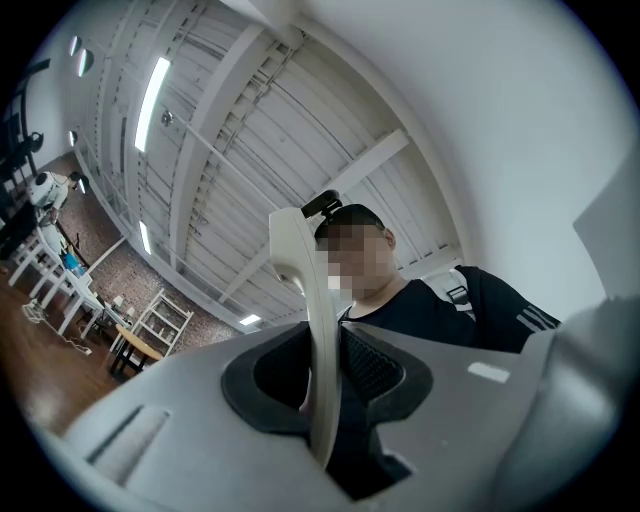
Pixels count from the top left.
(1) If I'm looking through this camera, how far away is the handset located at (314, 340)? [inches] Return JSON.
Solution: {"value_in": 3.6}
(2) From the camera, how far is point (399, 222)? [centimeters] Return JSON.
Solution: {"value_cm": 180.5}
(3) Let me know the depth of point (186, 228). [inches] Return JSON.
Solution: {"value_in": 92.0}
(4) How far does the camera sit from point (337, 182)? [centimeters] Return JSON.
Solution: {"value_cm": 146.5}
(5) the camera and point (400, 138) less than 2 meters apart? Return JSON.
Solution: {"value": true}
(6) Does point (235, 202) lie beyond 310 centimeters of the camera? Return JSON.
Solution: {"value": false}
